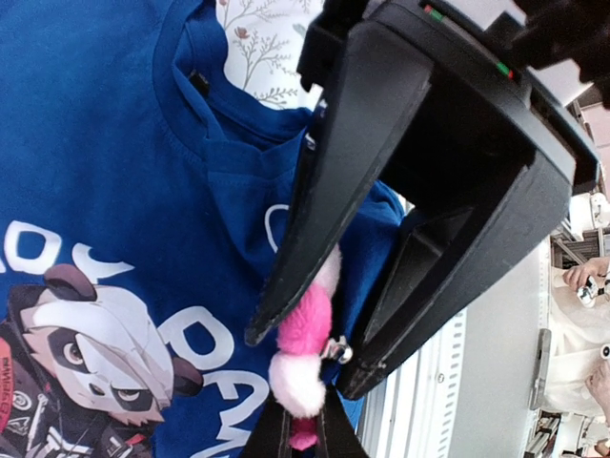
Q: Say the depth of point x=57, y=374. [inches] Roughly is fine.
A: I'd say 5 inches.
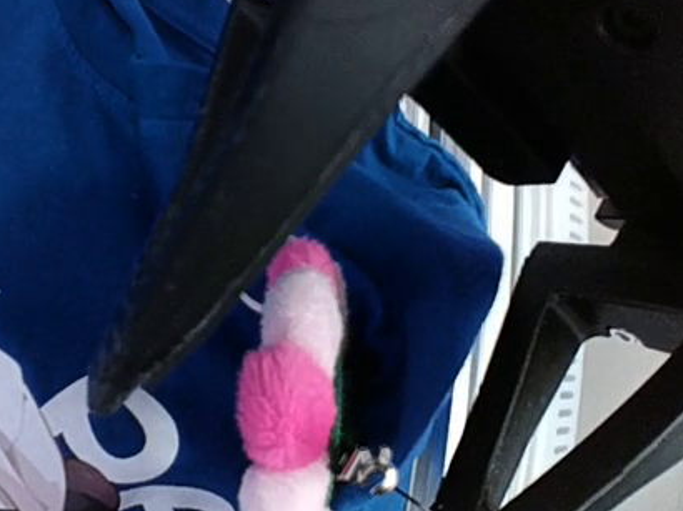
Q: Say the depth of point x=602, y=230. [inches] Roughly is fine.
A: I'd say 14 inches.
